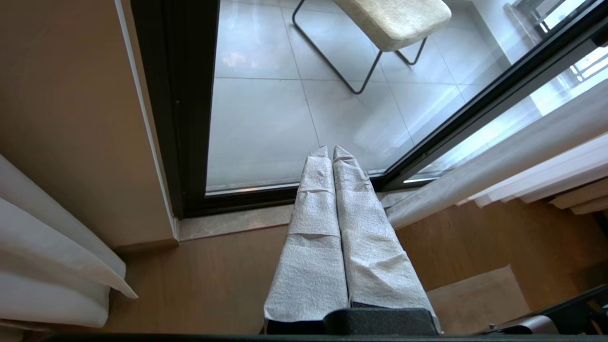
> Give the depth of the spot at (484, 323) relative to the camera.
141.8 centimeters
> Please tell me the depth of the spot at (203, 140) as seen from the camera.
79.7 centimeters
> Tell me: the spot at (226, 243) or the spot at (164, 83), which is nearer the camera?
the spot at (164, 83)
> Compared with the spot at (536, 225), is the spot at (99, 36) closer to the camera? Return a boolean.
true
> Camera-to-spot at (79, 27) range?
30.5 centimeters
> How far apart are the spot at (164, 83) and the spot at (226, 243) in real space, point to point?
80.2 centimeters
